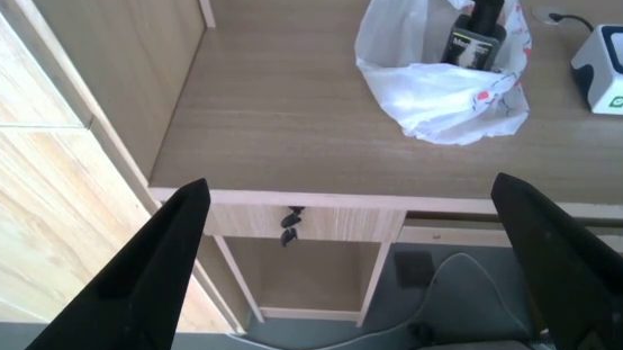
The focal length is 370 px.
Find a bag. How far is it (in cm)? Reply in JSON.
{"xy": [453, 104], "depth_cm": 43.6}
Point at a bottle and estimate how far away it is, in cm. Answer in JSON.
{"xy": [476, 39], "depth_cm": 45.3}
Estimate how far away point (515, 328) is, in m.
1.057
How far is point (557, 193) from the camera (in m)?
0.443
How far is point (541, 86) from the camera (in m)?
0.550
